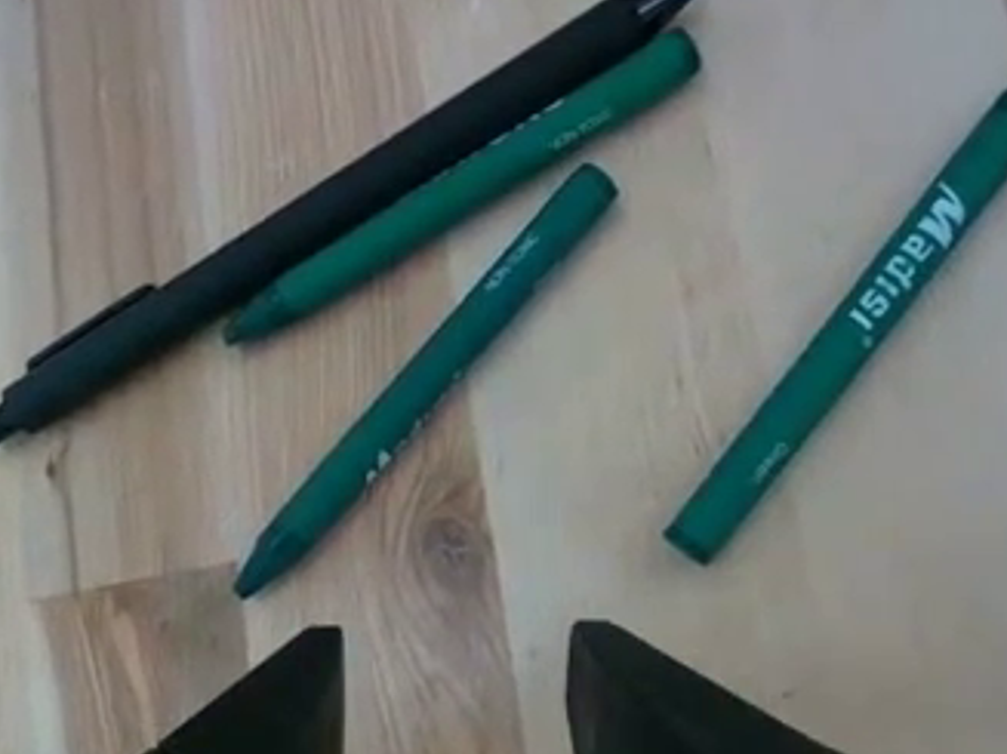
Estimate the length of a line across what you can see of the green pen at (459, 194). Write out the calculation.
Physical size ≈ 8.8 cm
Endpoints: (227, 341), (693, 48)
Apparent size = √((693 - 227)² + (341 - 48)²) = 550 px
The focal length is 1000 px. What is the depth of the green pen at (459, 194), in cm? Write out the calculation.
Depth = focal length · physical size / apparent size = 1000 · 8.8 / 550 = 16.0 cm
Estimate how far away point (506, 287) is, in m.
0.157
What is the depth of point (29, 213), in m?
0.197
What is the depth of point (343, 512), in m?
0.163
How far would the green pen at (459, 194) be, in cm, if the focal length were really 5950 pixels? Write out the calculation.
Depth = focal length · physical size / apparent size = 5950 · 8.8 / 550 = 95.2 cm
